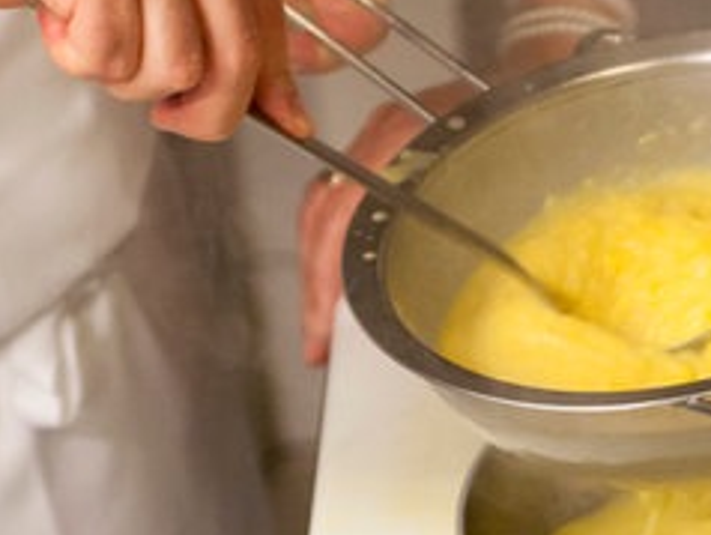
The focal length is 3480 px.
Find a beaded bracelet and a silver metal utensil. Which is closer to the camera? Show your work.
Beaded bracelet: pixel (554, 25), depth ≈ 150.9 cm
Silver metal utensil: pixel (312, 144), depth ≈ 116.1 cm
Compare the depths: 116.1 < 150.9
Answer: silver metal utensil
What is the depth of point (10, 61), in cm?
137.5
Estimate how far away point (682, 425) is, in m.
1.112
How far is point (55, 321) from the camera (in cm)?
144.7
